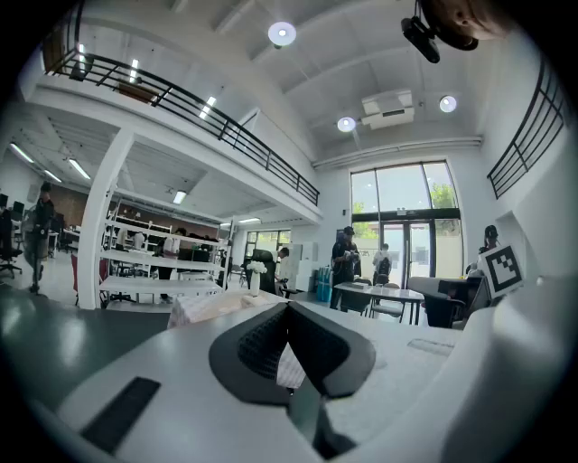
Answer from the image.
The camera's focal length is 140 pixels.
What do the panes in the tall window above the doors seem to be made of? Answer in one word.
Glass
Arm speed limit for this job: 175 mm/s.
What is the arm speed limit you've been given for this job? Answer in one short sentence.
The arm speed limit is 175 mm/s.
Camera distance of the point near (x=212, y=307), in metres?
0.7
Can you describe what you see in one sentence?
A fisheye view shows a dark two-jawed gripper in front of a bright, high-ceilinged workspace with tables, shelves, several people and a tall glass doorway.
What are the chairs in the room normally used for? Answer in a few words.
Sitting on.
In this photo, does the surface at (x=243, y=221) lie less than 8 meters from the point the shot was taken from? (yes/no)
Yes.
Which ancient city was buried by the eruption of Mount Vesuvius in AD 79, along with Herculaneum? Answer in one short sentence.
Pompeii was buried by that eruption.
